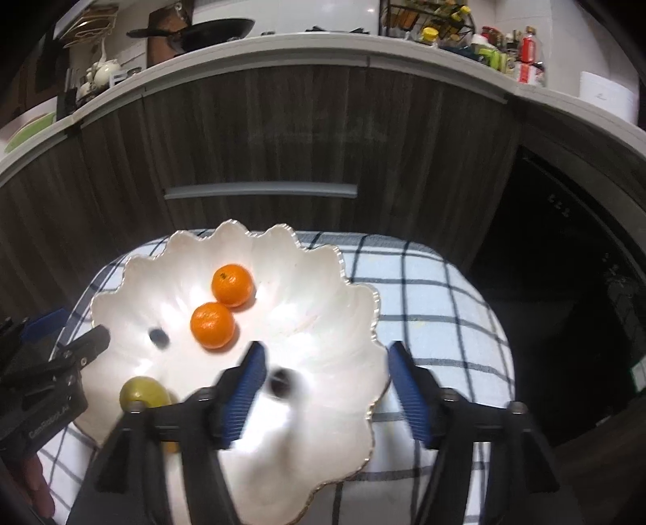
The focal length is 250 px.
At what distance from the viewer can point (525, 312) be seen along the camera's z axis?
441mm

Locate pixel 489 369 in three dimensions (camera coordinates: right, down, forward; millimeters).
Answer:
(166, 93, 202)

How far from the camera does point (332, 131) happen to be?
50.2 cm

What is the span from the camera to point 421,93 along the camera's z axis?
411 millimetres

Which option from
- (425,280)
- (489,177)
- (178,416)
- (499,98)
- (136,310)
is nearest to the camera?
(178,416)

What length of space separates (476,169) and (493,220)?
0.153 m

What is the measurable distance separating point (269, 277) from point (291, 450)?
0.561ft

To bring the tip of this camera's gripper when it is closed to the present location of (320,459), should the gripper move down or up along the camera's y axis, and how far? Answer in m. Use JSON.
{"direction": "down", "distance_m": 0.080}

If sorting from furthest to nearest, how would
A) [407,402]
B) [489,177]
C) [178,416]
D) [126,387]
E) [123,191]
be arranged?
[123,191], [489,177], [126,387], [407,402], [178,416]

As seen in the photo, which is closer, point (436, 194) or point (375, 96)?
point (375, 96)

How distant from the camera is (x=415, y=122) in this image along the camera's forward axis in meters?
0.465

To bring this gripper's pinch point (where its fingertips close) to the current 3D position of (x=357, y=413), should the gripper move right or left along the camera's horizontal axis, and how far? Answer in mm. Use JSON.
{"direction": "right", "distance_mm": 19}

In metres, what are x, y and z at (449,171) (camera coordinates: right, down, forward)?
(0.315, -0.270, 0.540)

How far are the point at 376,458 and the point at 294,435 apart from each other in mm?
68

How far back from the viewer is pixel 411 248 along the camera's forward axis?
0.335 metres

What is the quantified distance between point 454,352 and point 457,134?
51.9cm

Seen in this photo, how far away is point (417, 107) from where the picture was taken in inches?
17.23

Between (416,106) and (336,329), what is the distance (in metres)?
0.519

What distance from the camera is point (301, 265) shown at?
246mm

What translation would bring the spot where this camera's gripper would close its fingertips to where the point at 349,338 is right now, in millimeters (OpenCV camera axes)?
(18, 12, 68)

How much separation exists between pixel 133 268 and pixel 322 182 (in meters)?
0.493

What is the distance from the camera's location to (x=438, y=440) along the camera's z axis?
0.190 ft

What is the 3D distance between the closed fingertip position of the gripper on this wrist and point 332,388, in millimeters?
75

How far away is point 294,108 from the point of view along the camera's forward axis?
0.462 meters

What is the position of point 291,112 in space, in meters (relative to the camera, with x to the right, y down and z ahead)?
(-0.079, -0.372, 0.471)

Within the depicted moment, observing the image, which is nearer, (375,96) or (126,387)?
(126,387)

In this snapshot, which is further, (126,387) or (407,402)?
(126,387)
